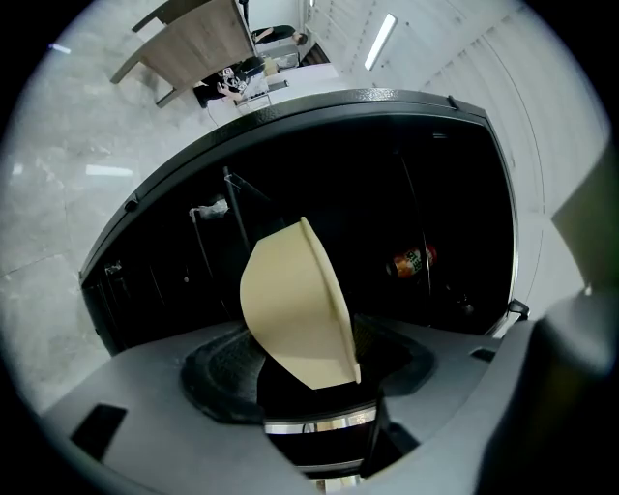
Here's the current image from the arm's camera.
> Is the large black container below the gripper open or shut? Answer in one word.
Open
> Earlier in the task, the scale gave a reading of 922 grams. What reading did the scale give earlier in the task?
The scale gave a reading of 922 grams.
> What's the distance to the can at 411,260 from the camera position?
Its depth is about 274 millimetres.
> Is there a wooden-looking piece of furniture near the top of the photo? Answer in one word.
Yes
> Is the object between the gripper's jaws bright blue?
No, it is a pale cream or beige colour.
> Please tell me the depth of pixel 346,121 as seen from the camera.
Close to 95 millimetres.
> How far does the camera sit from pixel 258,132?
I'd estimate 92 millimetres.
